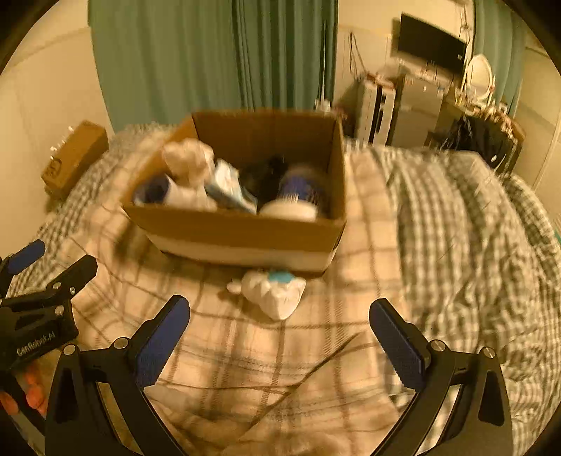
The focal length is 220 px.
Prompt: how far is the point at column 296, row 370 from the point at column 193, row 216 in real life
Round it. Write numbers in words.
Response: seventeen centimetres

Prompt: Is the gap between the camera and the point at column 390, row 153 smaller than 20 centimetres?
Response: nope

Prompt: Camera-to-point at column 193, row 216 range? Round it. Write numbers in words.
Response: sixteen centimetres

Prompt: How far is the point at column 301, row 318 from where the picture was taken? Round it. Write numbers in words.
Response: twenty centimetres

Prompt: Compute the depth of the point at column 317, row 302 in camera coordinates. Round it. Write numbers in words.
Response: twenty-one centimetres

